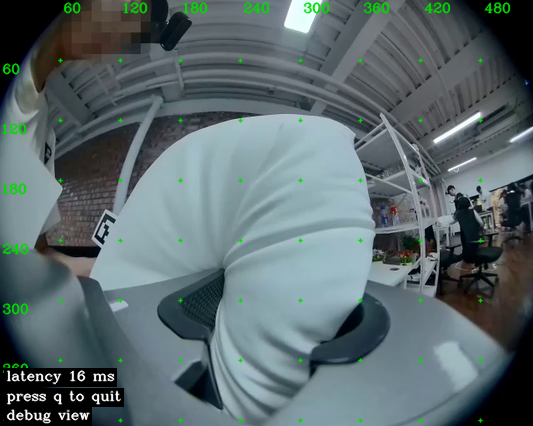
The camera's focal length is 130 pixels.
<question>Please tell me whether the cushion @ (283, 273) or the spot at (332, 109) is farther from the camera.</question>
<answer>spot at (332, 109)</answer>
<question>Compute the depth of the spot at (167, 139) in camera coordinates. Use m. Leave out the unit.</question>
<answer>0.95</answer>
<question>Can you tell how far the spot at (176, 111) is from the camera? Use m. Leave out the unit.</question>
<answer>1.02</answer>
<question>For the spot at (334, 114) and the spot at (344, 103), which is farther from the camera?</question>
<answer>spot at (334, 114)</answer>
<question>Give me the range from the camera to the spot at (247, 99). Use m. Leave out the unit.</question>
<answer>1.41</answer>
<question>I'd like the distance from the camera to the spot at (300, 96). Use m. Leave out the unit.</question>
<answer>1.49</answer>
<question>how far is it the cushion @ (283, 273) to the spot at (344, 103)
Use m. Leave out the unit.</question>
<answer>2.01</answer>
